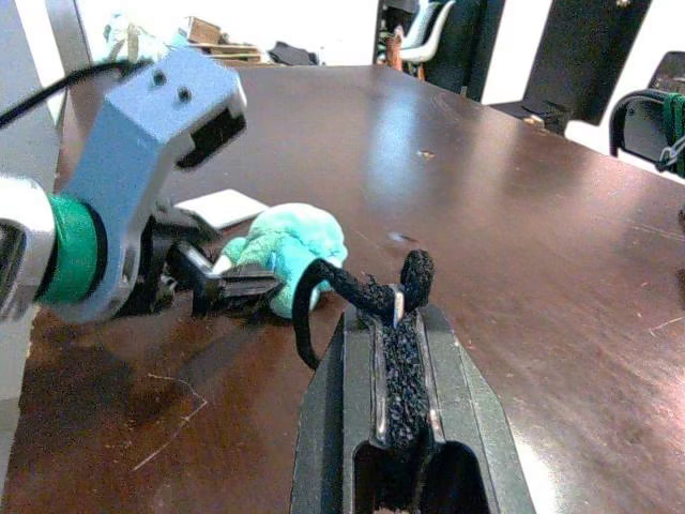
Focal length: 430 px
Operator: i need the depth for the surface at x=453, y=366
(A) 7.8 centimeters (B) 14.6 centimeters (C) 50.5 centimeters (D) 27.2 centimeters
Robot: (A) 7.8 centimeters
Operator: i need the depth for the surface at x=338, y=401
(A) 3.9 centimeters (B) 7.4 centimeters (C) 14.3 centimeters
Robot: (B) 7.4 centimeters
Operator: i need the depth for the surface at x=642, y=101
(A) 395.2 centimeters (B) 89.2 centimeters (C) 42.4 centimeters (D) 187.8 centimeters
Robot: (B) 89.2 centimeters
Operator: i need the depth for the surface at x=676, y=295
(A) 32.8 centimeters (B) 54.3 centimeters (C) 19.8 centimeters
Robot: (A) 32.8 centimeters
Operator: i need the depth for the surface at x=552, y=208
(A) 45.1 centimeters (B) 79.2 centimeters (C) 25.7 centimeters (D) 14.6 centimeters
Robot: (A) 45.1 centimeters
